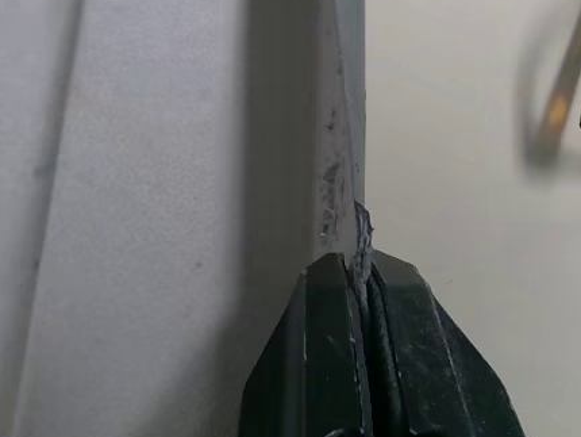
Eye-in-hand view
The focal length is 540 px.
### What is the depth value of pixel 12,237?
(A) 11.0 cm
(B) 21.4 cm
A

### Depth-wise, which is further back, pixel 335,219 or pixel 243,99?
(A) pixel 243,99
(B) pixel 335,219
A

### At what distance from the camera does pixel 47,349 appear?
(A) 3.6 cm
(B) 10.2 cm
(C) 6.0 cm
B

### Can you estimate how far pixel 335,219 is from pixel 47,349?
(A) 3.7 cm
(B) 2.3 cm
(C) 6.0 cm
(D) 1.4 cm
C

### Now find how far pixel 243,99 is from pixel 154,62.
2.2 cm

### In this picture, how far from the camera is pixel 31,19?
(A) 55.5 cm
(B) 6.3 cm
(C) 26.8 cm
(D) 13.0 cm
D

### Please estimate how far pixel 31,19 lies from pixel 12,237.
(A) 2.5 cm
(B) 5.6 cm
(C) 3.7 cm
B

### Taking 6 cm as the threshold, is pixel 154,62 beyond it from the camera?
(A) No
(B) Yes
B

